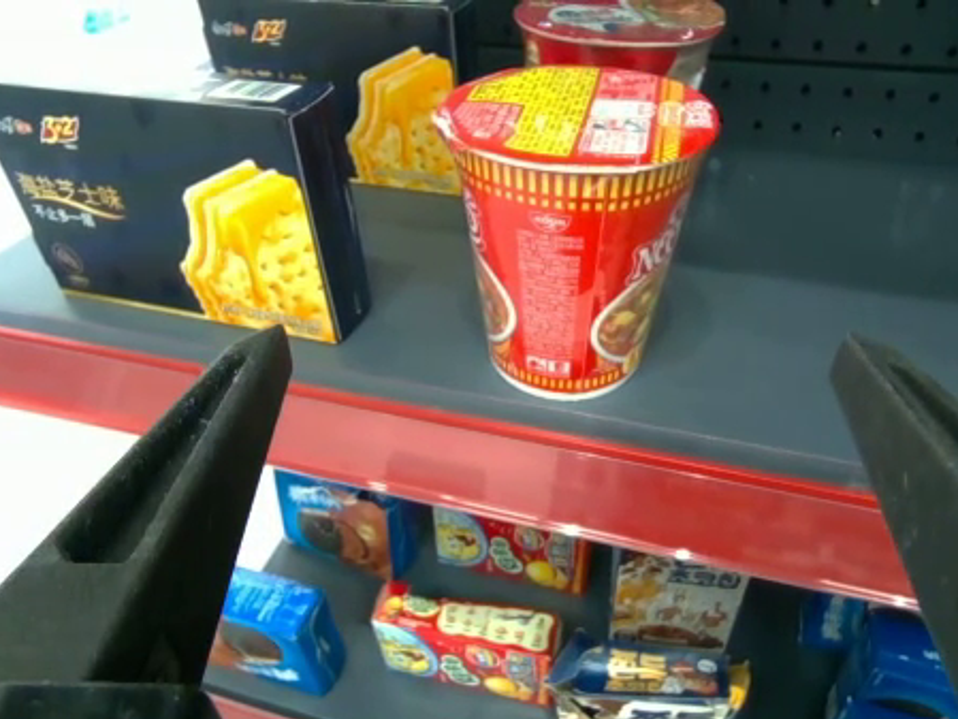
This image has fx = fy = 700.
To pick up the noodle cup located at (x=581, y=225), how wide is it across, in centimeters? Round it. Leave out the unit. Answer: 7
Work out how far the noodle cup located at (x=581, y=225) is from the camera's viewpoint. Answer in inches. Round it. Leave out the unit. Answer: 8
